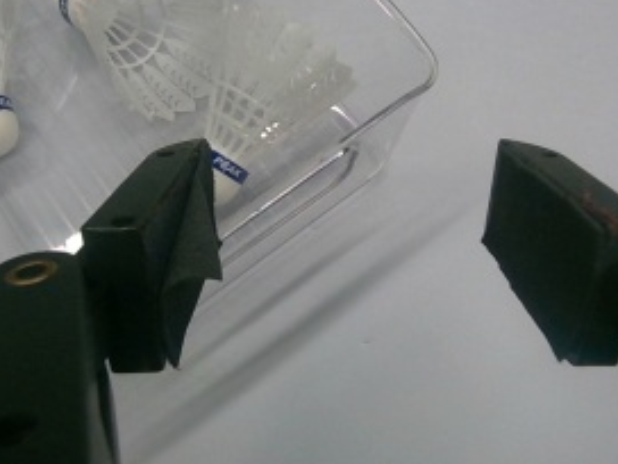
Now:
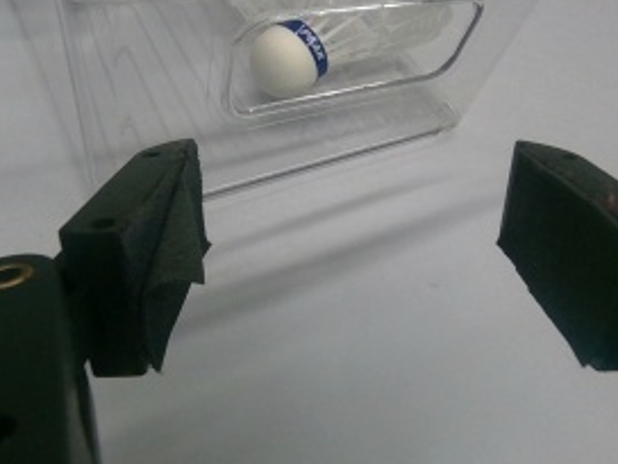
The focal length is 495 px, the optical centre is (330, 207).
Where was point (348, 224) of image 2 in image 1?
[292, 306]
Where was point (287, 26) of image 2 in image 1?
hidden
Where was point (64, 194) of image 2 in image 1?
hidden
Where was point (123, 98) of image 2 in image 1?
hidden
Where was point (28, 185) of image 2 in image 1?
hidden
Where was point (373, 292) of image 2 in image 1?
[317, 364]
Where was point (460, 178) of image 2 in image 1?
[389, 226]
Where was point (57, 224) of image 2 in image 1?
hidden
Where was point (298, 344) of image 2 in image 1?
[263, 424]
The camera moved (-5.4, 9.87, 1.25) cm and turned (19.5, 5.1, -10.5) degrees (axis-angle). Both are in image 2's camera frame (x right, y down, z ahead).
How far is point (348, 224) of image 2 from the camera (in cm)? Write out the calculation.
In image 1: (292, 306)
Lens distortion: small
Corrected for the turn = (292, 306) rotated by (-19.5, -5.1, 10.5) degrees = (201, 489)
Shift in y = 489 - 224 = 265 px
Pixels from centre = 489 - 207 = 282 px
Depth = (focal length · move down - pixels from centre · move ahead) / shift = (495 · 9.87 - 282 · 1.25) / 265 = (4885.65 - 352.5) / 265 = 4533.15 / 265 = 17.1 cm
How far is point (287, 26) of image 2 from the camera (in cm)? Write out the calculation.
In image 1: hidden, so can't triangulate
Depth by eye ≈ 17.4 cm
